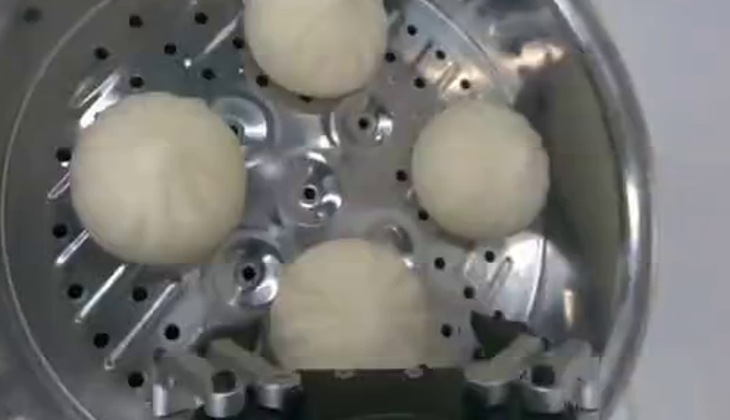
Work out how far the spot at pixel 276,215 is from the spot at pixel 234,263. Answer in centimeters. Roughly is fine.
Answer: about 3 centimeters
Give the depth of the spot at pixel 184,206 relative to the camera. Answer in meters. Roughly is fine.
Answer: about 0.19 meters
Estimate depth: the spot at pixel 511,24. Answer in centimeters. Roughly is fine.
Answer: about 26 centimeters
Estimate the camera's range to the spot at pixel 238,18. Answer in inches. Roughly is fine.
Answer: about 10 inches
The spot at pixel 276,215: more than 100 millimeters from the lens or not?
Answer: yes
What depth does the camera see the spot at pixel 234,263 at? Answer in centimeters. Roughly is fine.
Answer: about 23 centimeters
